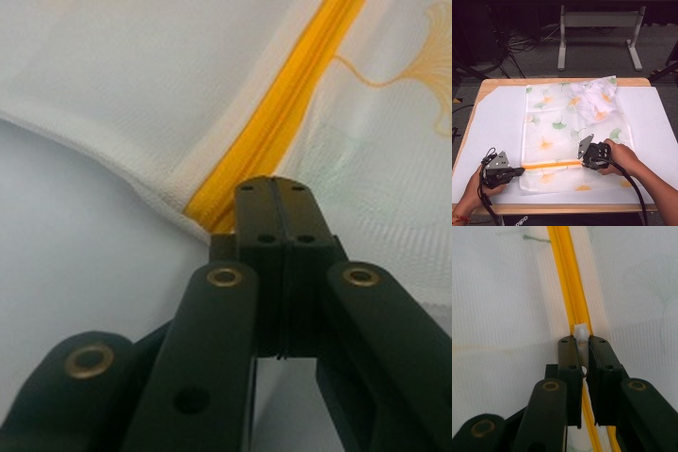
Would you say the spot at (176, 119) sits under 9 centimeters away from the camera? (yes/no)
No
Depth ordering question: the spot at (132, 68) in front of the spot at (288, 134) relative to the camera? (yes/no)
No
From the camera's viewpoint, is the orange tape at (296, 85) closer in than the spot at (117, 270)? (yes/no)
No
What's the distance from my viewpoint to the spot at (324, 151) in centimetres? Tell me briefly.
Close to 11.7 centimeters.
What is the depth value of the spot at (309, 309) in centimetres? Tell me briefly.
Its depth is about 8.0 centimeters.
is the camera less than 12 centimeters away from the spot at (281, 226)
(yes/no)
Yes
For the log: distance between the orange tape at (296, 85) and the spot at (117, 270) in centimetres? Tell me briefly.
Approximately 8.3 centimeters.
